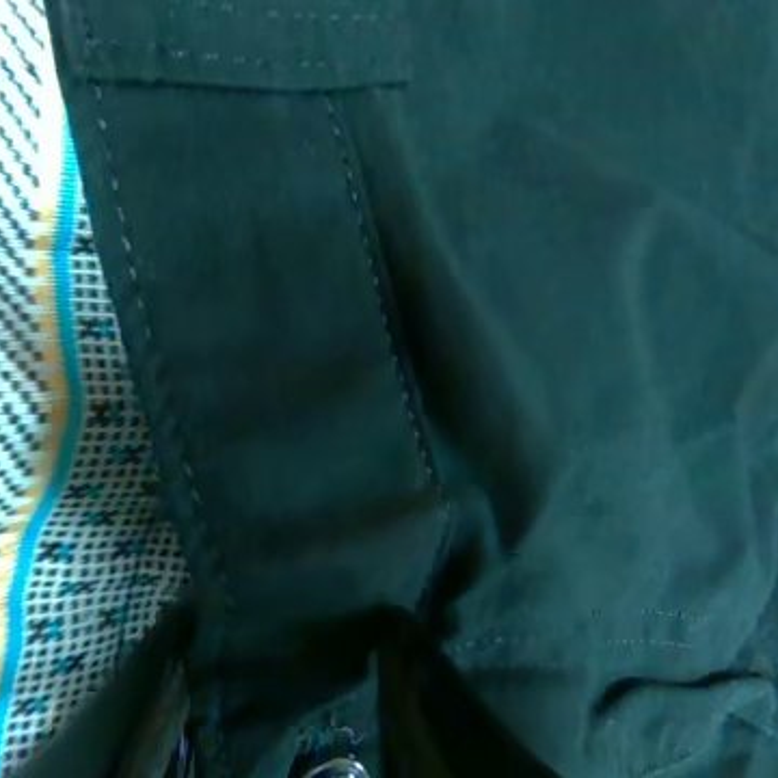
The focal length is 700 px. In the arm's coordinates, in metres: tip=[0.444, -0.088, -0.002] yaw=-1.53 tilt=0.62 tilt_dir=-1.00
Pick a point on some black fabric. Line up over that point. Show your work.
Black fabric: pixel (545, 279)
Where the gripper would land: (273, 626)
Error right in the image ≈ 0.053 m
Error up in the image ≈ 0.049 m
Image right, in the arm's axes = (cos(yaw), sin(yaw)) = (cos(-1.53), sin(-1.53)) = (0.041, -0.999)
Image up, in the arm's axes = (-sin(yaw), cos(yaw)) = (0.999, 0.041)
Move = error right · image right + error up · image up = 0.053 · (0.041, -0.999) + 0.049 · (0.999, 0.041) = (0.051, -0.051) m
Goal = tip + move = (0.444, -0.088) + (0.051, -0.051) = (0.495, -0.139) m
Distance to move = √(0.051² + (-0.051)²) = 0.072 m
Already lined up (within 0.02 m)? 0.072 ≥ 0.02, so no
